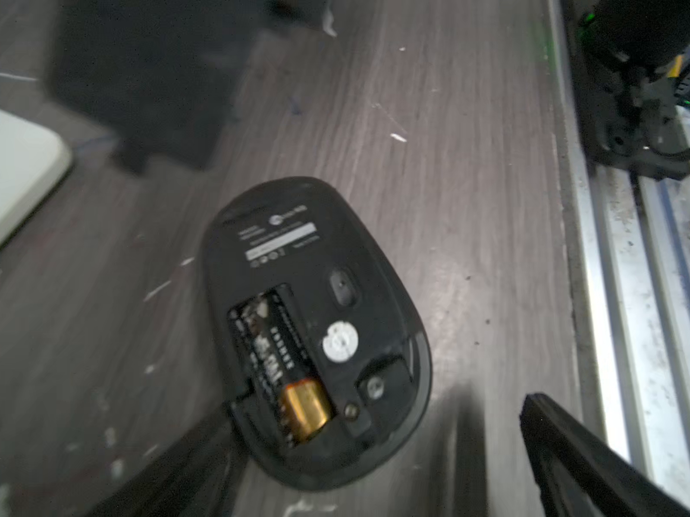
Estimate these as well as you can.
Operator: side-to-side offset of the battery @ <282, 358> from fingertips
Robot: Left: 29 mm.
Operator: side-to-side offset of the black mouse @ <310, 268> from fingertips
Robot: Left: 23 mm.
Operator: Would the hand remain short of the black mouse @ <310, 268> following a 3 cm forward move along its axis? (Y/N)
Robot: N.
